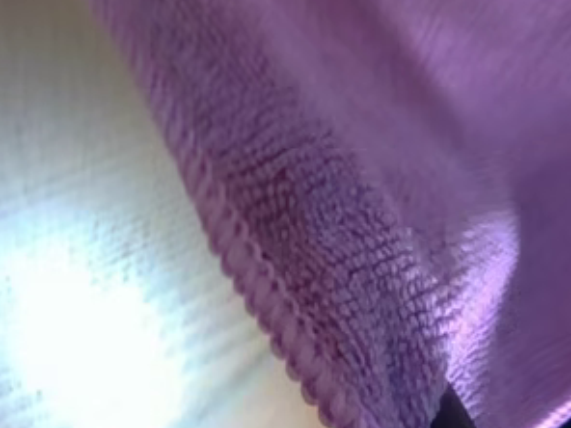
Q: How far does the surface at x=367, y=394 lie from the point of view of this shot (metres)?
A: 0.077 metres
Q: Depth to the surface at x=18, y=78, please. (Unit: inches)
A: 6.6 inches
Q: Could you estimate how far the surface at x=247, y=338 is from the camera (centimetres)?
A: 24.1 centimetres
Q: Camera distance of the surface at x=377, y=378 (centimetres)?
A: 7.9 centimetres
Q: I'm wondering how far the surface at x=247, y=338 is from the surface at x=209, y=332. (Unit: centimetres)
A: 1.7 centimetres
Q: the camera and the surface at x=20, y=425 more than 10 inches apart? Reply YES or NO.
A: NO
